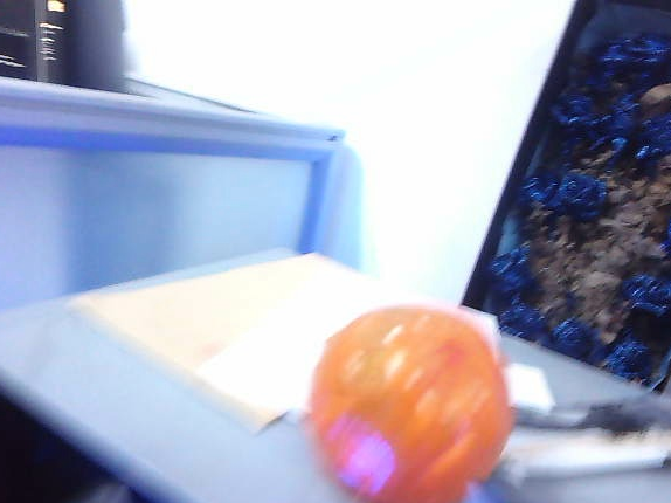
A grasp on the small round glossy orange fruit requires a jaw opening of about 2.9in.
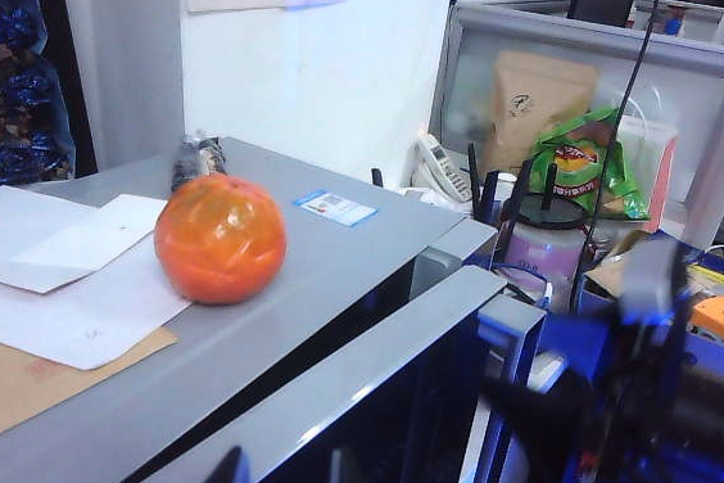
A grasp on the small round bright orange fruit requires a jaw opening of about 2.9in.
